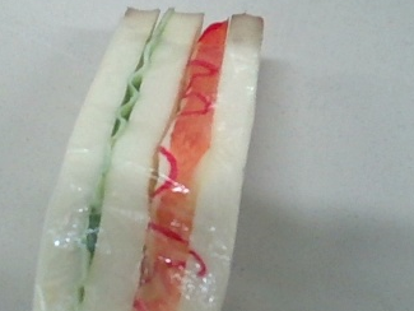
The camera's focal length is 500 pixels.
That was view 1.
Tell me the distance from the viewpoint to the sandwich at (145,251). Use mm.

112

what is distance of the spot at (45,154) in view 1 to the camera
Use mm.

205

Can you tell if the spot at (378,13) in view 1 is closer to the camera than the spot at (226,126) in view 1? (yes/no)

No.

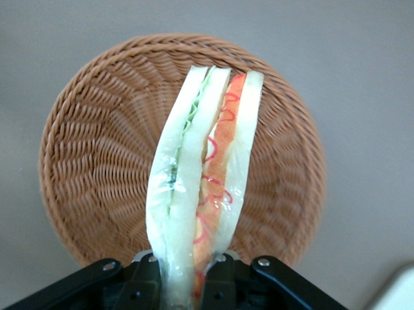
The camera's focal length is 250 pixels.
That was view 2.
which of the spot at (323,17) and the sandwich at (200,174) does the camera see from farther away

spot at (323,17)

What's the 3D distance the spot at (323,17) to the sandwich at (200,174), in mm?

241

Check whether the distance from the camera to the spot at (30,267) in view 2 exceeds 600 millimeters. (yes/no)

No.

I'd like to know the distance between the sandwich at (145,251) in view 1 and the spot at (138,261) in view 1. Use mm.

3

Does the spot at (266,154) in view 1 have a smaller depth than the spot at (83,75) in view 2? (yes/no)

Yes.

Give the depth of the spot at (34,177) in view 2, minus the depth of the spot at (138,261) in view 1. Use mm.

212

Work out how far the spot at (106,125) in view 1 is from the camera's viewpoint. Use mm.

126

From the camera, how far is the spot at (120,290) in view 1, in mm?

109

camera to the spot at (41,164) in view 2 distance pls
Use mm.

260

